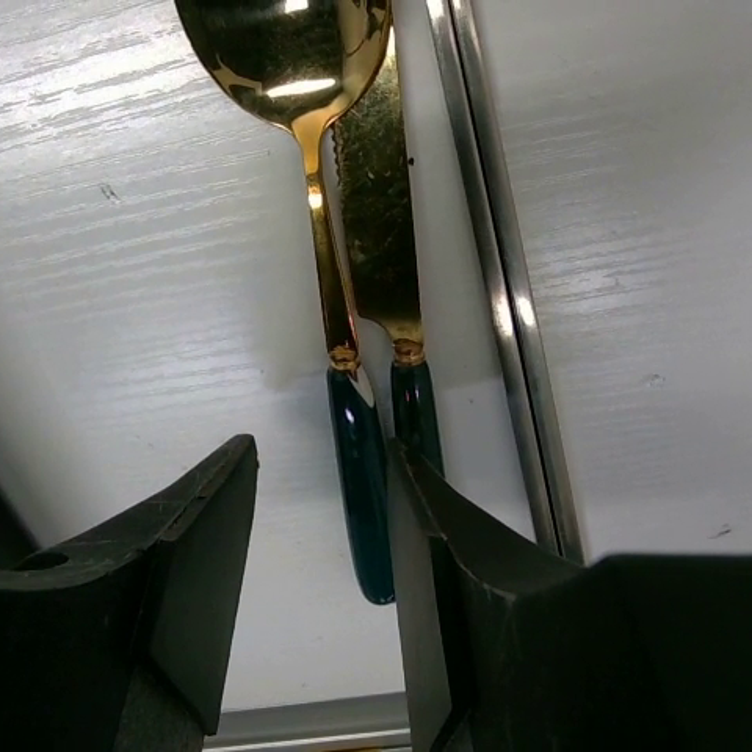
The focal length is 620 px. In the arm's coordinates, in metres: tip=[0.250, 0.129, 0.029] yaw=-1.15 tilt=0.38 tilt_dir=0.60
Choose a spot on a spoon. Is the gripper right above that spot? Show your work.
Spoon: at (357, 470)
Spot straight below the gripper: (324, 422)
Gap right in the picture: about 0.009 m
Gap up in the picture: about -0.012 m
Picture right, in the arm's axes = (cos(yaw), sin(yaw)) = (cos(-1.15), sin(-1.15)) = (0.408, -0.913)
Picture up, in the arm's axes = (-sin(yaw), cos(yaw)) = (0.913, 0.408)
Move = gap right * picture right + gap up * picture up = 0.009 * (0.408, -0.913) + (-0.012) * (0.913, 0.408) = (-0.007, -0.013) m
New position = tip + move = (0.250, 0.129) + (-0.007, -0.013) = (0.243, 0.116) m
Length of the move = sqrt((-0.007)^2 + (-0.013)^2) = 0.015 m
Lined up (within 0.02 m)? 0.015 < 0.02, so yes
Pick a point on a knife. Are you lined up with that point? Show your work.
Knife: at (381, 204)
Spot straight below the gripper: (324, 422)
Gap right in the picture: about 0.013 m
Gap up in the picture: about 0.057 m
Picture right, in the arm's axes = (cos(yaw), sin(yaw)) = (cos(-1.15), sin(-1.15)) = (0.408, -0.913)
Picture up, in the arm's axes = (-sin(yaw), cos(yaw)) = (0.913, 0.408)
Move = gap right * picture right + gap up * picture up = 0.013 * (0.408, -0.913) + 0.057 * (0.913, 0.408) = (0.057, 0.011) m
New position = tip + move = (0.250, 0.129) + (0.057, 0.011) = (0.307, 0.140) m
Length of the move = sqrt(0.057^2 + 0.011^2) = 0.058 m
Lined up (within 0.02 m)? 0.058 >= 0.02, so no
